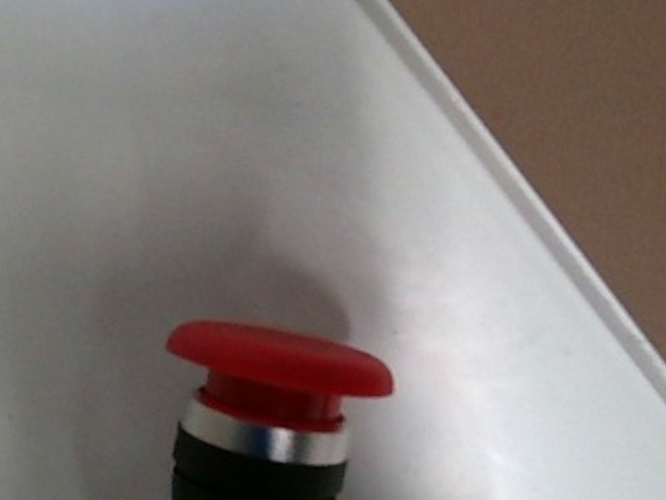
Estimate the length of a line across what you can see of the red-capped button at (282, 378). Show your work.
Physical span ≈ 3.0 cm
Endpoints: (199, 364), (387, 396)
Span in the image = √((387 - 199)² + (396 - 364)²) = 191 px
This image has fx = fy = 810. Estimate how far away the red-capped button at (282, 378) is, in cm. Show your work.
Depth = focal length × physical span / span in the image = 810 × 3.0 / 191 = 12.7 cm
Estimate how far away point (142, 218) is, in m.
0.160
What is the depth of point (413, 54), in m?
0.155
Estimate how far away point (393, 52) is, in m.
0.155
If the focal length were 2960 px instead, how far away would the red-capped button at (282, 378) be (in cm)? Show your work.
Depth = focal length × physical span / span in the image = 2960 × 3.0 / 191 = 46.5 cm
